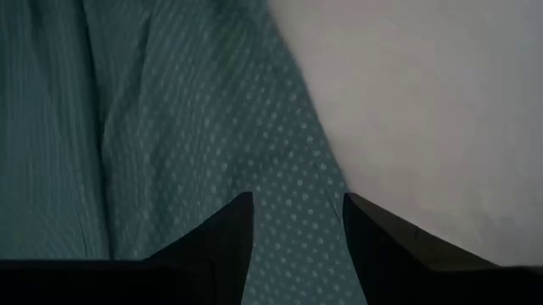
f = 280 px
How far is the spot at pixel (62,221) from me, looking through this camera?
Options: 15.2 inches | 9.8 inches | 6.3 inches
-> 9.8 inches
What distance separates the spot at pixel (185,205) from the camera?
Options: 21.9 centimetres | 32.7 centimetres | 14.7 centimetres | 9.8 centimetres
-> 21.9 centimetres
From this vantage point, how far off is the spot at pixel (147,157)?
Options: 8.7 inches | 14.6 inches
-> 8.7 inches
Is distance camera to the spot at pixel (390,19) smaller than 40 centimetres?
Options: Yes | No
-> Yes
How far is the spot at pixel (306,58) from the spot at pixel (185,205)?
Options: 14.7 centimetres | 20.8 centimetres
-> 14.7 centimetres
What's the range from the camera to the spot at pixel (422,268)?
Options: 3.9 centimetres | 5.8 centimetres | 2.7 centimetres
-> 5.8 centimetres
